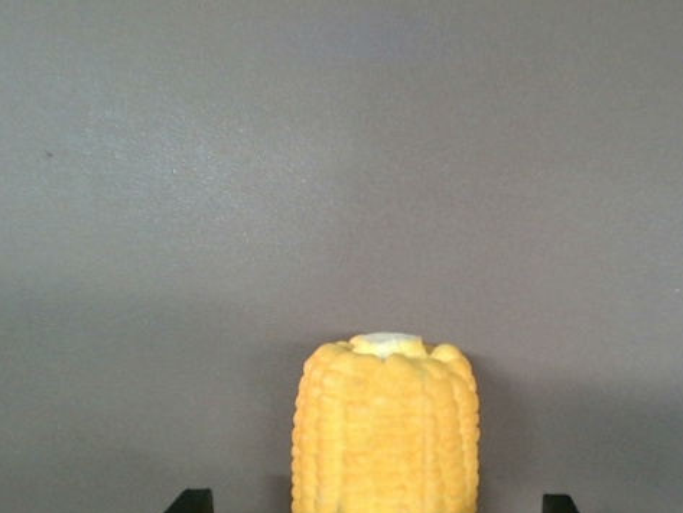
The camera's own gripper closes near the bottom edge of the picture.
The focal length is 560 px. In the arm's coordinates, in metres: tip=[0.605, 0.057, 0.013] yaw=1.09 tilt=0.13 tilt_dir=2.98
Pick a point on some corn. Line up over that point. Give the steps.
Corn: pixel (384, 473)
Going straight down, the gripper lands at: (382, 506)
Gap right in the image ≈ 0.003 m
Gap up in the image ≈ 0.018 m
Image right, in the arm's axes = (cos(yaw), sin(yaw)) = (cos(1.09), sin(1.09)) = (0.462, 0.887)
Image up, in the arm's axes = (-sin(yaw), cos(yaw)) = (-0.887, 0.462)
Move = gap right · image right + gap up · image up = 0.003 · (0.462, 0.887) + 0.018 · (-0.887, 0.462) = (-0.015, 0.011) m
Goal = tip + move = (0.605, 0.057) + (-0.015, 0.011) = (0.590, 0.068) m
Length of the move = √((-0.015)² + 0.011²) = 0.019 m
Lined up before the move (within 0.02 m)? 0.019 < 0.02, so yes
